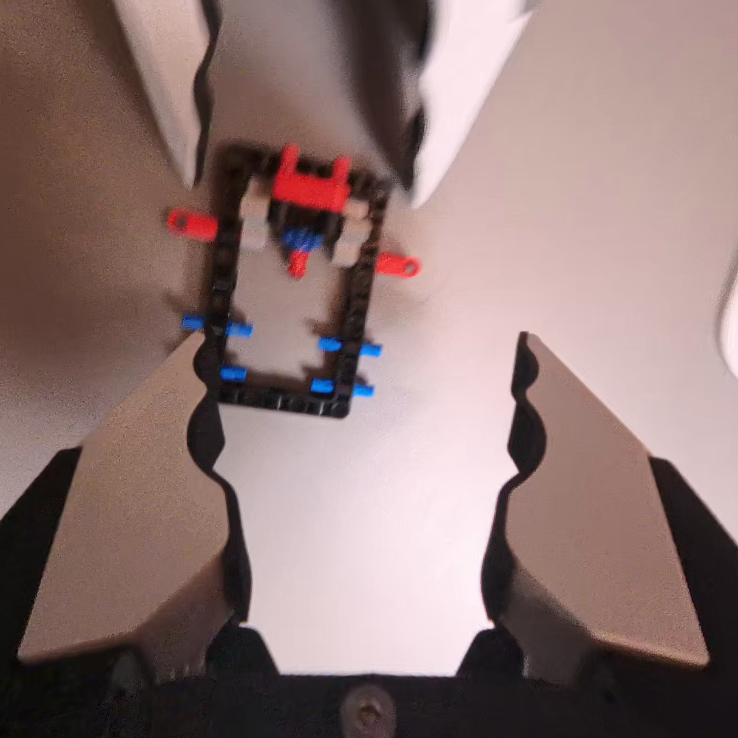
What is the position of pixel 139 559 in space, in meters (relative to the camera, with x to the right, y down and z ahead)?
(-0.032, 0.027, 0.069)

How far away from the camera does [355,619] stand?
0.687 ft

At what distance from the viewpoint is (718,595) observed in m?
0.064

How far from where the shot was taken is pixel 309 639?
0.680 feet

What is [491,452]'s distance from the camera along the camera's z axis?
0.680 feet

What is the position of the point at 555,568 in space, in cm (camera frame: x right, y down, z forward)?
(2.6, 2.8, 6.8)

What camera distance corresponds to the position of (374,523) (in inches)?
8.02

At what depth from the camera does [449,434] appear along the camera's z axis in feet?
0.666

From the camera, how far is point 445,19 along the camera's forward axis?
12.2 cm

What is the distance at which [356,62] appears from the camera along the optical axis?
6.77 inches

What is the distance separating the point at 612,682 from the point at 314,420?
14.5cm

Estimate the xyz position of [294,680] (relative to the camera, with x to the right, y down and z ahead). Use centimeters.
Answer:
(-0.8, 3.4, 5.2)

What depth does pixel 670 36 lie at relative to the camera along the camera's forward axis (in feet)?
0.615

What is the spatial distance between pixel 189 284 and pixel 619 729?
0.170 m
